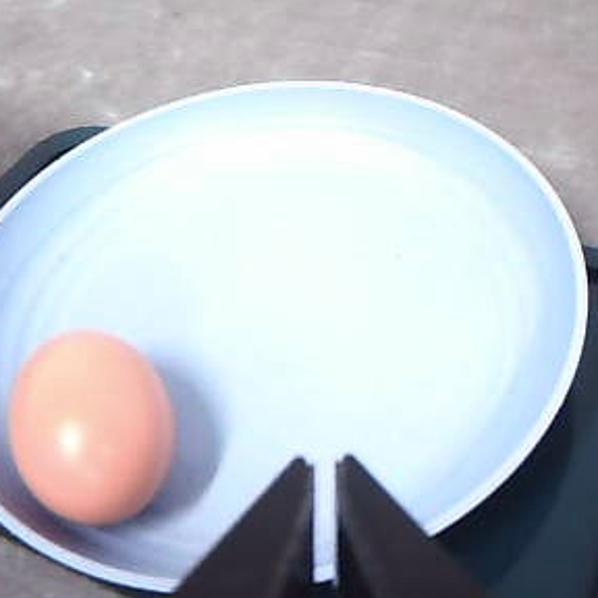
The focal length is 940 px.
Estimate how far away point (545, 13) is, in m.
0.428
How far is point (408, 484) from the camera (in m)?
0.261
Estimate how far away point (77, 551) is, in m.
0.240
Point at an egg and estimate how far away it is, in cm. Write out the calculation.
Location: (88, 408)
Edges: (91, 331), (91, 524)
Size in the image = 524 - 331 = 193 px
Physical size: about 5.2 cm
Depth = focal length * physical size / size in the image = 940 * 5.2 / 193 = 25.3 cm
